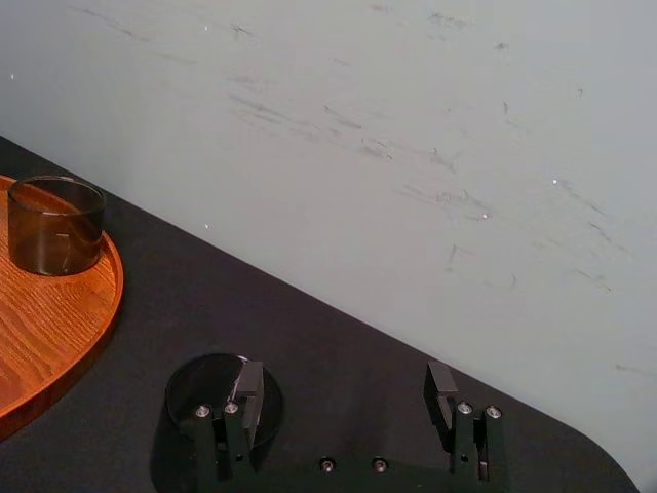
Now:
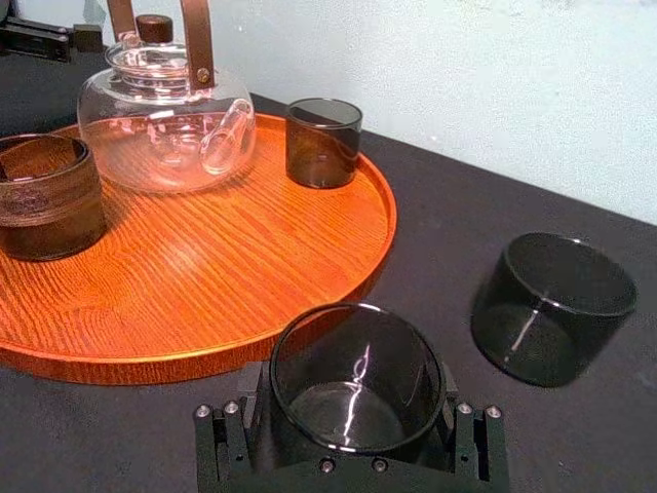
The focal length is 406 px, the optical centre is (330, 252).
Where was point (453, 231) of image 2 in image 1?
[183, 332]
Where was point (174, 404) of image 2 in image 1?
out of view
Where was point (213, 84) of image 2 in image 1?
out of view
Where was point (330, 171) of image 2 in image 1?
[63, 256]
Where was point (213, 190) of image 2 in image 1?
out of view
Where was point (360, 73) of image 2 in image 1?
[139, 153]
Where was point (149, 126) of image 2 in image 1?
out of view
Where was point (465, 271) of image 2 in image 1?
hidden
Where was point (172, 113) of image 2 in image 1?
out of view
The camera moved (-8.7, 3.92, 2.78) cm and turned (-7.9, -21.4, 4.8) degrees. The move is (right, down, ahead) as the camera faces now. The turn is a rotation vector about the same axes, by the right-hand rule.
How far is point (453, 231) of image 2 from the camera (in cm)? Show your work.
Same point in image 1: (183, 332)
Lens distortion: small
With the camera's turn undone = (183, 332) rotated by (7.9, 21.4, -4.8) degrees = (346, 277)
Disparity in x = 346 - 453 = -107 px
Pixels from centre = 346 - 330 = 16 px
Depth = (focal length * move right - pixels from centre * move ahead) / disparity = (406 * (-8.7) - 16 * 2.78) / (-107) = (-3532.2 - 44.48) / (-107) = -3576.68 / (-107) = 33.4 cm
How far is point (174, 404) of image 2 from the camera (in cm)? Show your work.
Same point in image 1: out of view, so can't triangulate
Estimated depth: about 19.5 cm
